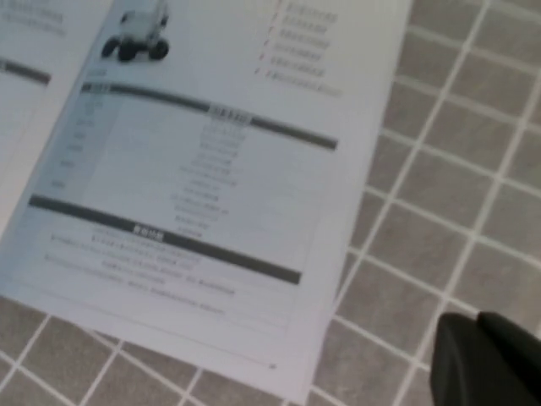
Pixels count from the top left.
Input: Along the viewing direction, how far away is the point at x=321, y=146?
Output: 12 inches
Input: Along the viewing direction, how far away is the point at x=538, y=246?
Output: 11 inches
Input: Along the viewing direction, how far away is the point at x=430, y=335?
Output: 11 inches
